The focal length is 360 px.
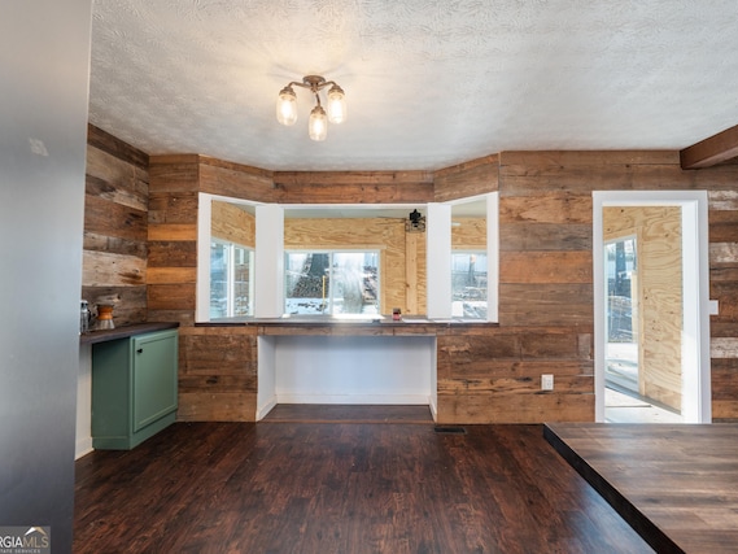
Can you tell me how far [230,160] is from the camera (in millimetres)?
3311

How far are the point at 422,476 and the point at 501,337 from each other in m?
1.36

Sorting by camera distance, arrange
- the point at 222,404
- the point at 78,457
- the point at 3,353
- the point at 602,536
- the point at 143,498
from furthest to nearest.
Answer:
1. the point at 222,404
2. the point at 78,457
3. the point at 143,498
4. the point at 602,536
5. the point at 3,353

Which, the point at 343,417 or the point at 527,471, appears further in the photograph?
the point at 343,417

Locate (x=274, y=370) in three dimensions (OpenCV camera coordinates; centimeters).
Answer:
(-96, 96, 373)

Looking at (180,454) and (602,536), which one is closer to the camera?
(602,536)

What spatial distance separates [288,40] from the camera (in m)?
1.70

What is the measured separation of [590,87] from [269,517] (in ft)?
9.82

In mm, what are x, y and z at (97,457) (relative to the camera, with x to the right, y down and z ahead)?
(-1907, 1274, 2615)

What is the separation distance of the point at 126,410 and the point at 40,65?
279 cm

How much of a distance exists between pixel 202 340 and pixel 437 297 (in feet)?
7.15

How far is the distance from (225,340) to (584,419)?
3.18 metres

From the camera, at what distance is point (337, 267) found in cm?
616

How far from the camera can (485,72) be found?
1919mm

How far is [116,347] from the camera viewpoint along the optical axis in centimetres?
269

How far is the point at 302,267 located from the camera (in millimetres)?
6190

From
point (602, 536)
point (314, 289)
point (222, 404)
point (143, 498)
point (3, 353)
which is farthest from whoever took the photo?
point (314, 289)

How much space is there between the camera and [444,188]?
3394mm

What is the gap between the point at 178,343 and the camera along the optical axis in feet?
10.7

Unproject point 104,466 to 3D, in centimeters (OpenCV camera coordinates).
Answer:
(-177, 127, 248)

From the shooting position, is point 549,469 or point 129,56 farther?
point 549,469

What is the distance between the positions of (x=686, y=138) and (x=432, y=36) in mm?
2443

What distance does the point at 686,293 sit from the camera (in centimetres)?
305
